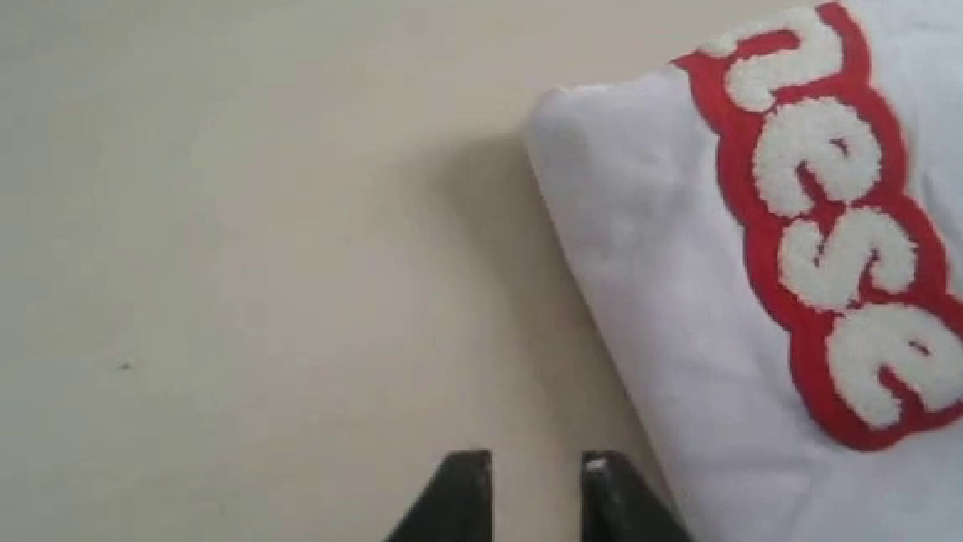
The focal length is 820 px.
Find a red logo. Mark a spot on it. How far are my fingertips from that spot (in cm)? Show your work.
Where the fingertips would meet: at (545, 511), depth ≈ 12.0 cm
Red logo: at (893, 358), depth ≈ 27.0 cm
Forward = object depth - fingertip depth = 27.0 - 12.0 = 15.0 cm
Right of the fingertips ≈ 11.5 cm
Down from the fingertips ≈ -1.0 cm
Total distance = √(forward² + right² + down²) = √(15.0² + 11.5² + (-1.0)²) = 18.9 cm
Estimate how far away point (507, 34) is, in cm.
32.9
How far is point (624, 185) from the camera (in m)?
0.28
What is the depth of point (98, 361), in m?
0.29
